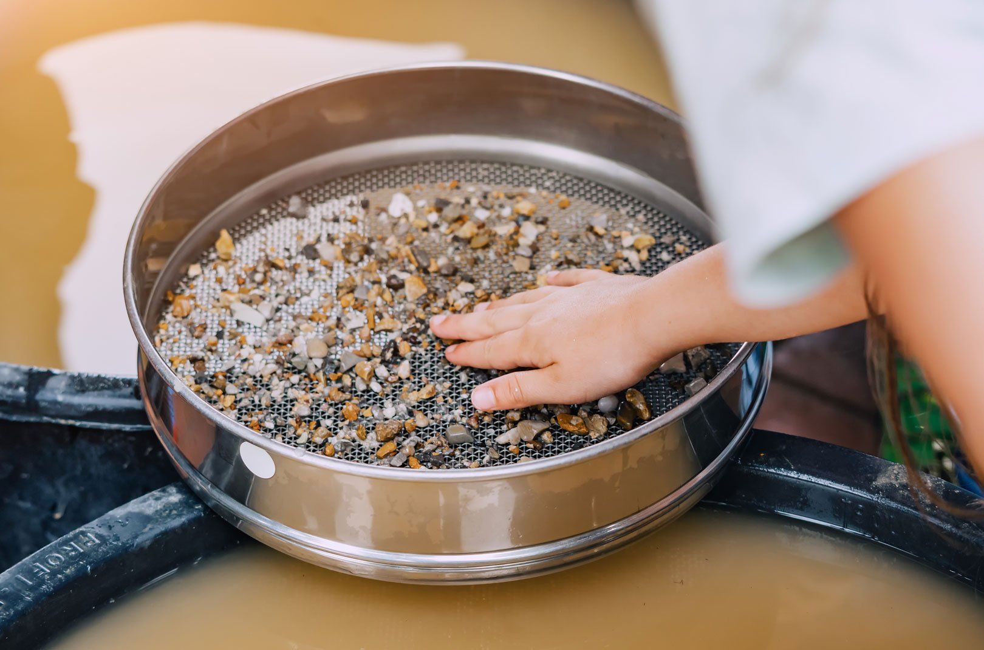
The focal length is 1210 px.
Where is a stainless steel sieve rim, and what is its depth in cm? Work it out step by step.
Location: (389, 470)
Endpoints: (123, 283), (743, 361)
Apparent span = √((743 - 123)² + (361 - 283)²) = 625 px
Real span ≈ 35.6 cm
Distance = focal length · real span / apparent span = 1210 · 35.6 / 625 = 68.9 cm
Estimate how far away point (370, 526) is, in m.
0.697
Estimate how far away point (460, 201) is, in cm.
94.1
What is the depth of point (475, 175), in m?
0.974
